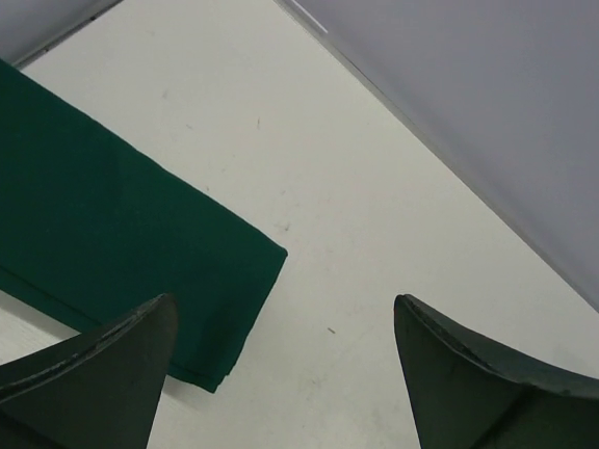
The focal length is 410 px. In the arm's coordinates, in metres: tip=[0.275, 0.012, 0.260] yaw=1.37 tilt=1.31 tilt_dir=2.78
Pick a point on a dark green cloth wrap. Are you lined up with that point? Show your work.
Dark green cloth wrap: at (96, 239)
Spot straight below the gripper: (153, 366)
Error right in the picture ~ -0.063 m
Error up in the picture ~ 0.095 m
Picture right, in the arm's axes = (cos(yaw), sin(yaw)) = (cos(1.37), sin(1.37)) = (0.199, 0.980)
Picture up, in the arm's axes = (-sin(yaw), cos(yaw)) = (-0.980, 0.199)
Move = error right * picture right + error up * picture up = -0.063 * (0.199, 0.980) + 0.095 * (-0.980, 0.199) = (-0.106, -0.043) m
Target = tip + move = (0.275, 0.012) + (-0.106, -0.043) = (0.169, -0.031) m
Distance to move = sqrt((-0.106)**2 + (-0.043)**2) = 0.114 m
Lined up (within 0.02 m)? 0.114 >= 0.02, so no
